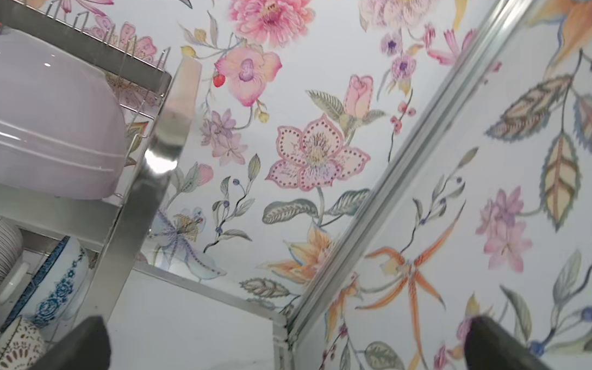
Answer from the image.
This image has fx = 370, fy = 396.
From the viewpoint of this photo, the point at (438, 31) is 21.7 inches away.
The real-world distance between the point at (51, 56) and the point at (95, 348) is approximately 6.2 inches.
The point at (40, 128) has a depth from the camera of 6.9 inches.
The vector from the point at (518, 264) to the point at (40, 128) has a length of 17.8 inches.
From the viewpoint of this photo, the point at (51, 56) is 7.2 inches away.
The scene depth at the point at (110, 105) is 8.2 inches.
